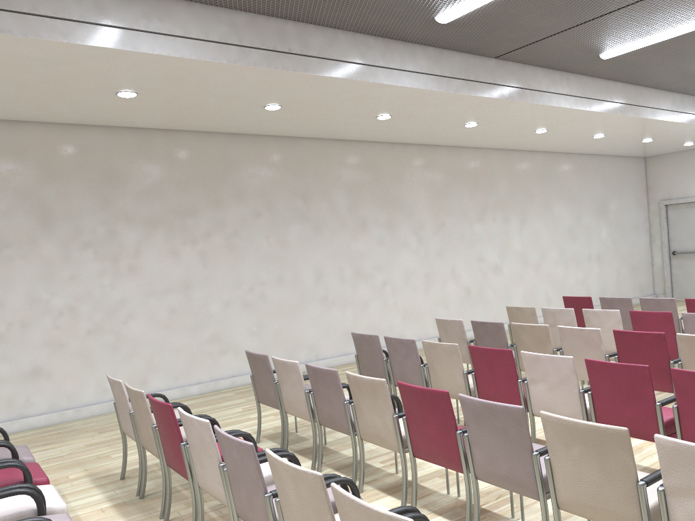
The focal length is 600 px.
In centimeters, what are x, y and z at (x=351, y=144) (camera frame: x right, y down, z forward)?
(7, -186, 960)

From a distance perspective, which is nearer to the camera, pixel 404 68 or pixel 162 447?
pixel 162 447

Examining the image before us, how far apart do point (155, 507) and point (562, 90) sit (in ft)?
23.6

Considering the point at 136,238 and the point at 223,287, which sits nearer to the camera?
the point at 136,238

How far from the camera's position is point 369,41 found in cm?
635

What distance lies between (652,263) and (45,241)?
1348 cm

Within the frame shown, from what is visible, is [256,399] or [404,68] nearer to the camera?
[256,399]

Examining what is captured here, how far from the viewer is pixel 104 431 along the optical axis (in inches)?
255

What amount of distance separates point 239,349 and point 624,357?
198 inches

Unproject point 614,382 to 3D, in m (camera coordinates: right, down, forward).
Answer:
(1.74, 0.80, 3.93)

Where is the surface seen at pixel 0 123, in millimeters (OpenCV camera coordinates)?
(-3905, -1552, 6771)

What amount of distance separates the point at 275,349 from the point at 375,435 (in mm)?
4739

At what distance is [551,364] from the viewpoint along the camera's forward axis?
4312 mm

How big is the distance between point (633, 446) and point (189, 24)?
511 centimetres

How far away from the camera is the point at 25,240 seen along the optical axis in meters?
6.88

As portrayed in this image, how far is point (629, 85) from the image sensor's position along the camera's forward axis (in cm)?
928

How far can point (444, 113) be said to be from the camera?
812 cm

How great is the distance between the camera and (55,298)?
7038mm

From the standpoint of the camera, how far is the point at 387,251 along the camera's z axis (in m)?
9.95

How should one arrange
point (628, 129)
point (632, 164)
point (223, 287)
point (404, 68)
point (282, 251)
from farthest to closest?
point (632, 164), point (628, 129), point (282, 251), point (223, 287), point (404, 68)

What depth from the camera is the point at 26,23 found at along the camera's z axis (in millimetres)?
4471

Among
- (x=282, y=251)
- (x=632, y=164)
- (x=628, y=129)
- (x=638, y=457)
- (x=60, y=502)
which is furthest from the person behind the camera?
(x=632, y=164)

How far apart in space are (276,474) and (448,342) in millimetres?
4572
